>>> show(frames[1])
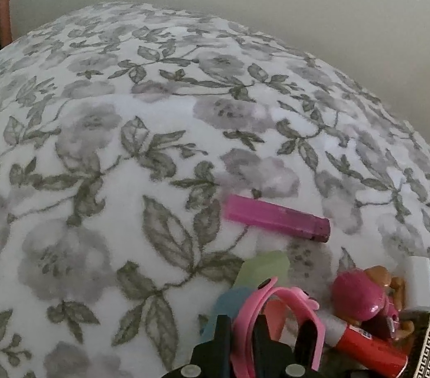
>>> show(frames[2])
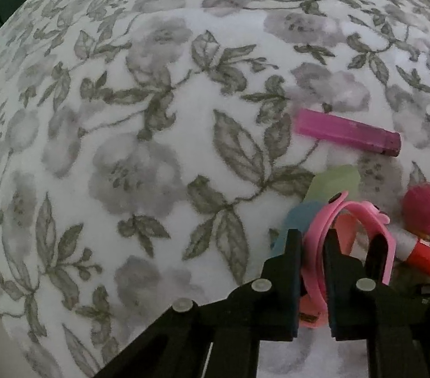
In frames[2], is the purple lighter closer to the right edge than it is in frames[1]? yes
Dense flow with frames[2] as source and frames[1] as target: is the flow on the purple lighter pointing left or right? left
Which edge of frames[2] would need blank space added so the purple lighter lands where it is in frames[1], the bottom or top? top
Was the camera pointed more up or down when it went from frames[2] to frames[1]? up
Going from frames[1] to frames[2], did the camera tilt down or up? down
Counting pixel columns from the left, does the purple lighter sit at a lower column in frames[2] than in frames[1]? no
